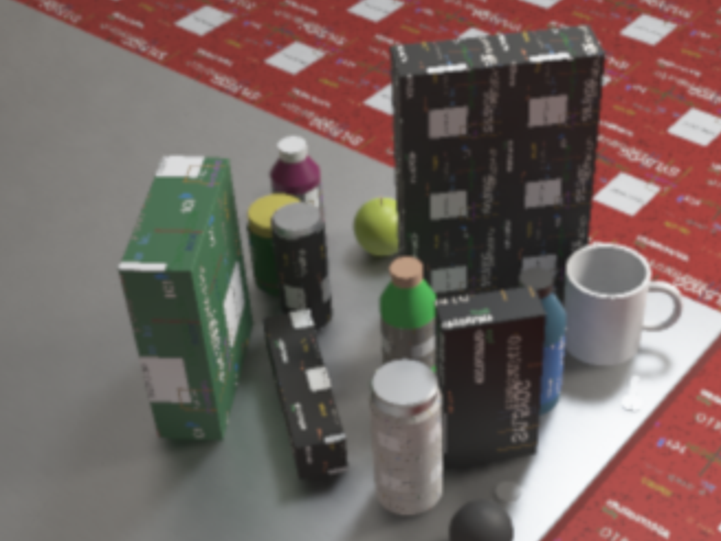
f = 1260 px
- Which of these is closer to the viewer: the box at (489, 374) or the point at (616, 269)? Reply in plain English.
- Comparing how far the box at (489, 374) and the point at (616, 269) are from the camera, the nearer is the box at (489, 374).
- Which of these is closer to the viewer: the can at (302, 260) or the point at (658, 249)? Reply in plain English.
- Comparing how far the can at (302, 260) and the point at (658, 249) are from the camera, the nearer is the can at (302, 260).
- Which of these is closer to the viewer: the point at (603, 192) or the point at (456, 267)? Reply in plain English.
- Comparing how far the point at (603, 192) and the point at (456, 267) are from the camera, the nearer is the point at (456, 267).
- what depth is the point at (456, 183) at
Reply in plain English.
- The camera depth at the point at (456, 183) is 120 centimetres.
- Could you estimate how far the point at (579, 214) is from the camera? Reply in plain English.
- The point at (579, 214) appears at a camera distance of 125 centimetres.
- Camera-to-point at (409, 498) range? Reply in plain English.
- From where the picture was taken, the point at (409, 498) is about 110 centimetres away.
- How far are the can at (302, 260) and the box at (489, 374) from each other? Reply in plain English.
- The can at (302, 260) and the box at (489, 374) sit about 25 centimetres from each other.
